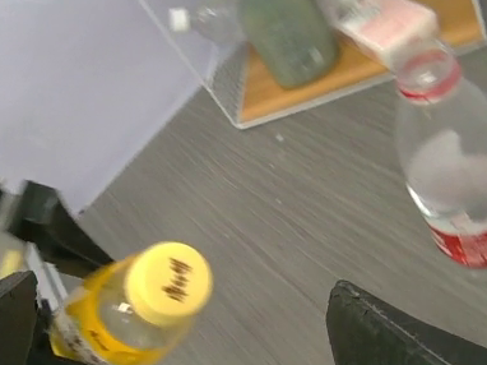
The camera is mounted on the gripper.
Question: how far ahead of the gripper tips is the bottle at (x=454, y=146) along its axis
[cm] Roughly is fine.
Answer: Close to 14 cm.

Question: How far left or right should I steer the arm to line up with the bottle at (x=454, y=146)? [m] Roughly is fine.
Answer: Should be 0.15 m right.

